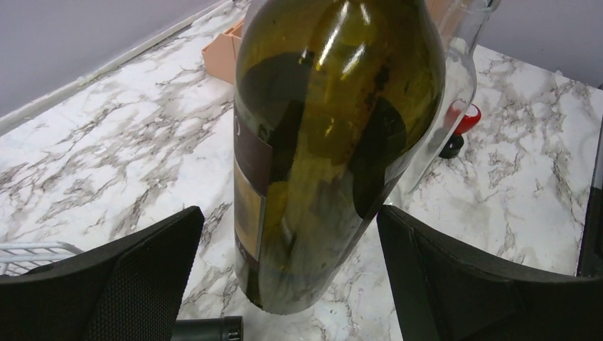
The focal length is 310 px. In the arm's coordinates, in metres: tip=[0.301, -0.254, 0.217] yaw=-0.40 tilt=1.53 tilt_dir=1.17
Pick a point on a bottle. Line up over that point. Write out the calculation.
Bottle: pixel (340, 77)
Spot straight below the gripper: (289, 213)
Offset right in the picture ≈ 0.015 m
Offset up in the picture ≈ -0.005 m, ignoring height (the point only appears above the landing spot because of the viewpoint)
Picture right, in the arm's axes = (cos(yaw), sin(yaw)) = (cos(-0.40), sin(-0.40)) = (0.921, -0.389)
Picture up, in the arm's axes = (-sin(yaw), cos(yaw)) = (0.389, 0.921)
Move = offset right × picture right + offset up × picture up = 0.015 × (0.921, -0.389) + (-0.005) × (0.389, 0.921) = (0.012, -0.010) m
New position = tip + move = (0.301, -0.254) + (0.012, -0.010) = (0.313, -0.264) m
Distance to move = √(0.012² + (-0.010)²) = 0.016 m
Lined up to begin with (within 0.02 m)? 0.016 < 0.02, so yes
